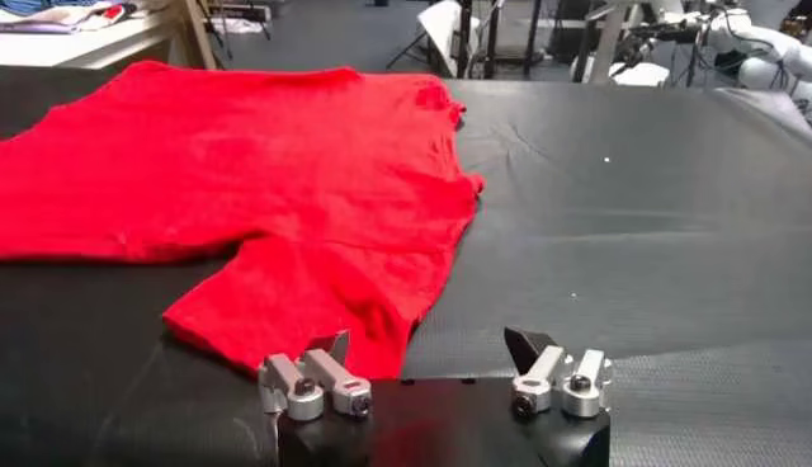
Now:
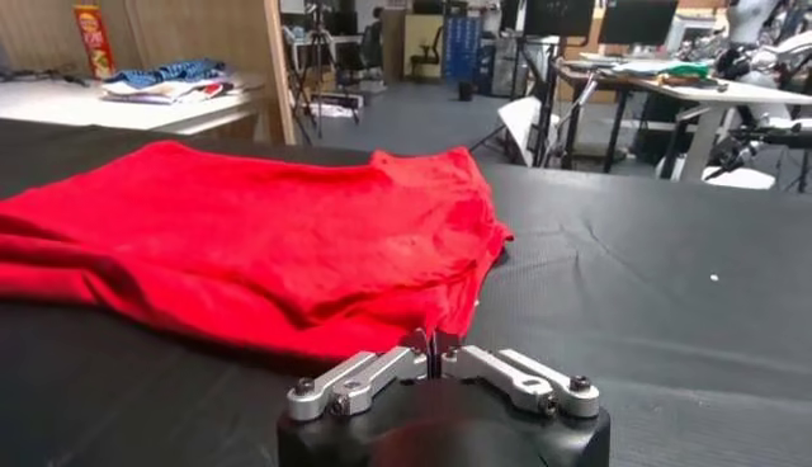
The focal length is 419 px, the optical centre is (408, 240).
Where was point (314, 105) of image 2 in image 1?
[216, 21]
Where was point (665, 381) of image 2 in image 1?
[572, 234]
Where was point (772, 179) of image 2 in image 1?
[667, 71]
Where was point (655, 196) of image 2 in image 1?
[566, 98]
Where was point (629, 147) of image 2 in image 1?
[546, 48]
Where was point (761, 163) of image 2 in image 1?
[659, 56]
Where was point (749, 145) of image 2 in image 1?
[647, 41]
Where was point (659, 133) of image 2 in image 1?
[572, 32]
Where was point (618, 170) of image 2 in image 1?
[537, 72]
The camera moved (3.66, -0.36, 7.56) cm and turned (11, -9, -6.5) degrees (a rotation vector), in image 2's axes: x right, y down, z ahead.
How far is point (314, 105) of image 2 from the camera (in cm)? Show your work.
Match in image 1: (216, 21)
Lens distortion: small
Corrected for the turn = (216, 21) rotated by (-11, 9, 6.5) degrees = (320, 109)
Shift in x = 320 − 314 = 6 px, too small to triangulate
Depth ≈ 463.2 cm
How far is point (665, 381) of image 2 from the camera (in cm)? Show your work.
Match in image 1: (572, 234)
Lens distortion: small
Corrected for the turn = (572, 234) rotated by (-11, 9, 6.5) degrees = (653, 343)
Shift in y = 343 − 381 = -38 px
Pixels from centre = 343 − 240 = 103 px
Depth = (focal length × move down − pixels from centre × move ahead) / shift = (419 × (-0.36) − 103 × 7.56) / (-38) = (-150.84 − 778.68) / (-38) = -929.52 / (-38) = 24.5 cm
